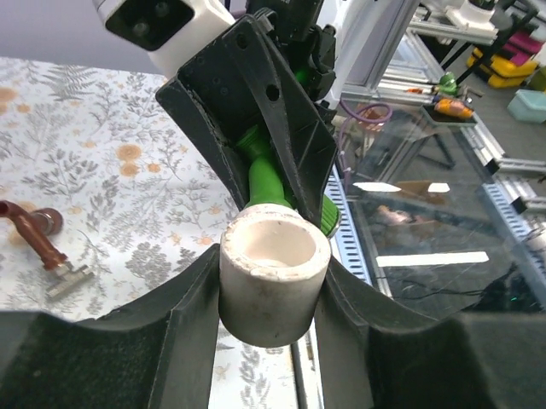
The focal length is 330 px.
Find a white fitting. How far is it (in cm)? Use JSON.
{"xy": [275, 255], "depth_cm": 10.5}
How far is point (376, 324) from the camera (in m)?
0.06
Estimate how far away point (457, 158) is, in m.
0.75
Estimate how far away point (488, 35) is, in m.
1.22
